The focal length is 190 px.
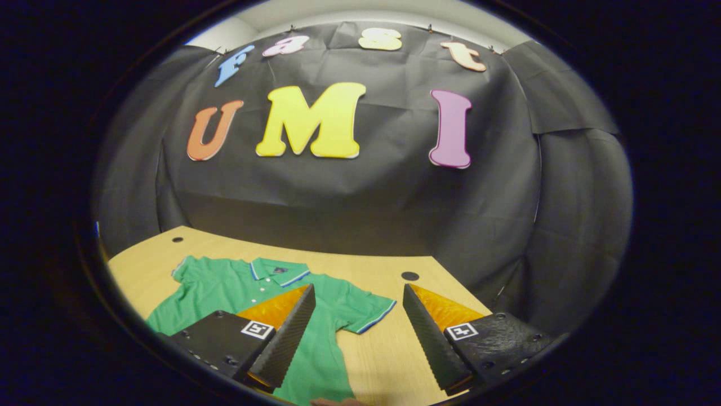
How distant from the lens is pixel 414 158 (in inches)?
19.75

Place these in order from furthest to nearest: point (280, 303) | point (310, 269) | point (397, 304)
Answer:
point (310, 269) → point (397, 304) → point (280, 303)

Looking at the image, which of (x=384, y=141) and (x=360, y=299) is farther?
(x=384, y=141)

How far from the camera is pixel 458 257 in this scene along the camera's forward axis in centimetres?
57.1

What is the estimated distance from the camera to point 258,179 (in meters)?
0.52

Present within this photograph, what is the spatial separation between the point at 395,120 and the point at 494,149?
38.0 centimetres

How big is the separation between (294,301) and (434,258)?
60.4 cm

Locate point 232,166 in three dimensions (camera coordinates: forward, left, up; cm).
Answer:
(51.5, 47.0, 17.0)

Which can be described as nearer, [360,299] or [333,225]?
[360,299]

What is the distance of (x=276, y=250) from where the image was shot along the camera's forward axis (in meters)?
0.57

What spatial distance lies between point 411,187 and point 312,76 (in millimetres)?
600

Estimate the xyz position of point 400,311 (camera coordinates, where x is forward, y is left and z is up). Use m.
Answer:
(0.332, -0.084, -0.260)

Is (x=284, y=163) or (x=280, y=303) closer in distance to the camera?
(x=280, y=303)

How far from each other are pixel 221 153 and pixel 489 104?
1064 mm

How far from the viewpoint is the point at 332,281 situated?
42.6 centimetres

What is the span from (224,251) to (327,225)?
0.39 metres

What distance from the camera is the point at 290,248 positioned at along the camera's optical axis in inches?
23.45

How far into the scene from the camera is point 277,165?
0.52 m

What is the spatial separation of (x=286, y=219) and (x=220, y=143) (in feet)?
1.49

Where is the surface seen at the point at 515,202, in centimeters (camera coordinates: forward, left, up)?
(48.3, -56.1, 2.4)

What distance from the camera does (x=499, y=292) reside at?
1.737 ft

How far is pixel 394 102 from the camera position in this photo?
1.615 ft

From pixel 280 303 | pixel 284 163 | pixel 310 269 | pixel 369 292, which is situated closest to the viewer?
pixel 280 303
